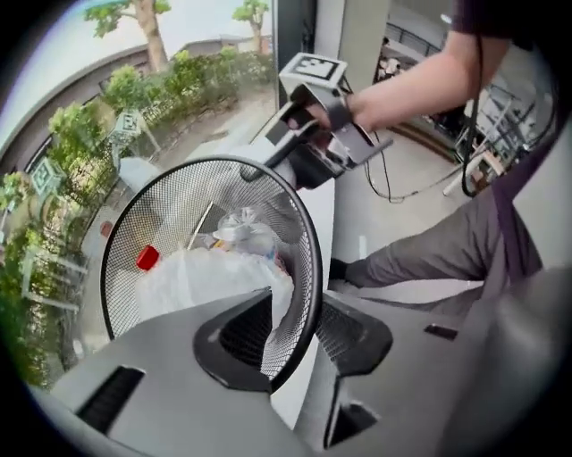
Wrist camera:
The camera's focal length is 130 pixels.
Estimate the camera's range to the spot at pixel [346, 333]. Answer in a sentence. By my estimate, the spot at pixel [346, 333] is 6.8 cm from the camera.
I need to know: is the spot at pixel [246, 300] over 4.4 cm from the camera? Yes
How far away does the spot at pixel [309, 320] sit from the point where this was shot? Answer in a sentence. The spot at pixel [309, 320] sits 9.3 cm from the camera.
